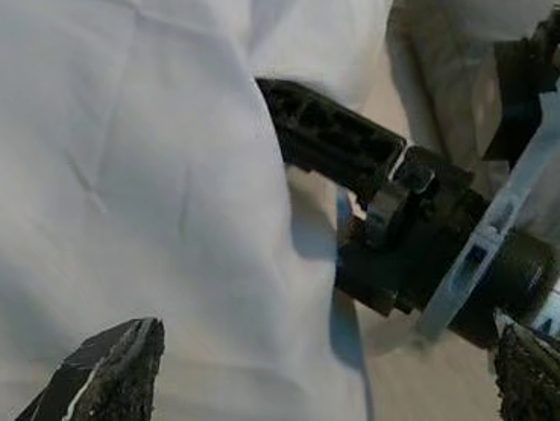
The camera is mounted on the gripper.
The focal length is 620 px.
The range from the camera to point column 456, row 280 is 22.5 centimetres.
The segment joining point column 2, row 88 and point column 537, row 265 has a length of 19.0 centimetres.
In the depth comparison of point column 307, row 243 and point column 334, row 93, the closer one is point column 307, row 243.
